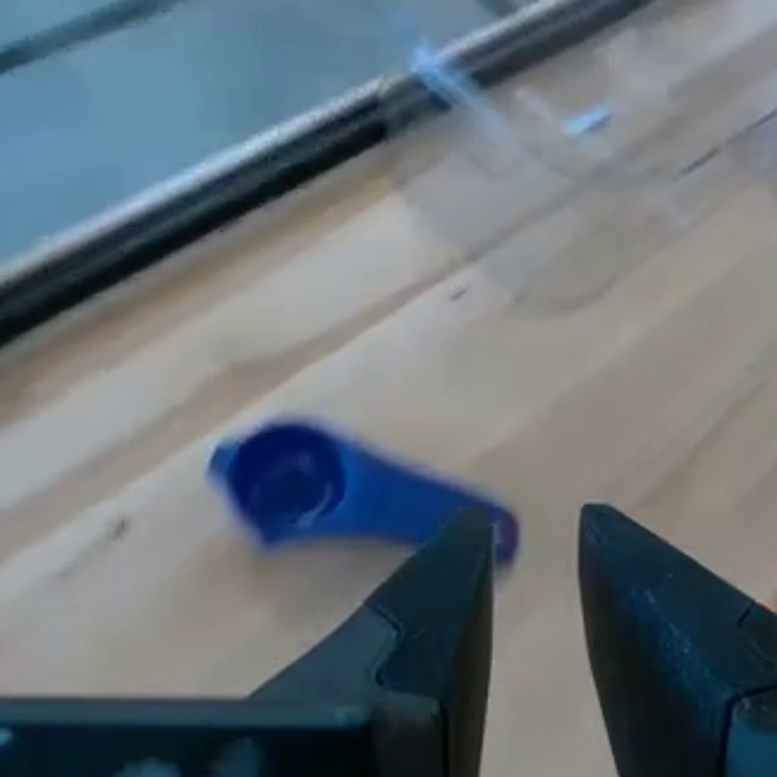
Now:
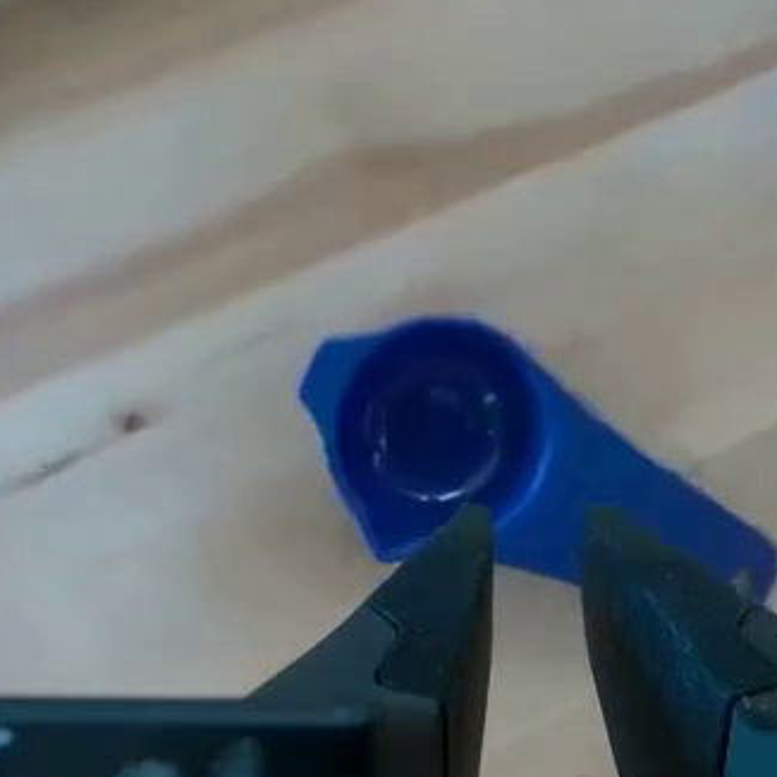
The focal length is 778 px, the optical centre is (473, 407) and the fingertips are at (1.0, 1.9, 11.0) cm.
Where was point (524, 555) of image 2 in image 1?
[343, 530]
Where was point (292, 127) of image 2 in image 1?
[193, 367]
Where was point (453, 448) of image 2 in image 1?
[303, 495]
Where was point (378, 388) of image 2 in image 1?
[257, 473]
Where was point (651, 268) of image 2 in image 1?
[398, 386]
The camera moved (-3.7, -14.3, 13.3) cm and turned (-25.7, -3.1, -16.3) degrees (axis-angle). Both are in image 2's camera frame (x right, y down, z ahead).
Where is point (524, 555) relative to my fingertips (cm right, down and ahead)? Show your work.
In image 1: (343, 530)
Lens distortion: small
Without the rotation = (343, 530) rotated by (25.7, 3.1, 16.3) degrees = (403, 141)
Parallax in y = 141 - 555 = -414 px
Pixels from centre = 141 - 407 = -266 px
Depth = (focal length · move down - pixels from centre · move ahead) / parallax = (778 · (-14.3) - (-266) · 13.3) / (-414) = (-11125.4 - (-3537.8)) / (-414) = -7587.6 / (-414) = 18.3 cm
Right of the camera = (x - centre x) · depth / focal length = (524 - 473) · 18.3 / 778 = 1.2 cm
Down from the camera = (y - centre y) · depth / focal length = (555 - 407) · 18.3 / 778 = 3.5 cm
From the fingertips = (right, down, depth) - fingertips = (1.2, 3.5, 18.3) - (1.0, 1.9, 11.0) = (0.2, 1.6, 7.3) cm
If I closed now, would that point be between the fingertips? no
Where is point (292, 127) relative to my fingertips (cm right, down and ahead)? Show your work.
In image 1: (193, 367)
Lens distortion: small
Without the rotation = (193, 367) rotated by (25.7, 3.1, 16.3) degrees = (279, -97)
Parallax in y = -97 - 127 = -224 px
Pixels from centre = -97 - 407 = -504 px
Depth = (focal length · move down - pixels from centre · move ahead) / parallax = (778 · (-14.3) - (-504) · 13.3) / (-224) = (-11125.4 - (-6703.2)) / (-224) = -4422.2 / (-224) = 19.7 cm
Right of the camera = (x - centre x) · depth / focal length = (292 - 473) · 19.7 / 778 = -4.6 cm
Down from the camera = (y - centre y) · depth / focal length = (127 - 407) · 19.7 / 778 = -7.1 cm
From the fingertips = (right, down, depth) - fingertips = (-4.6, -7.1, 19.7) - (1.0, 1.9, 11.0) = (-5.6, -9.0, 8.7) cm
If I closed now, would that point be between the fingertips? no
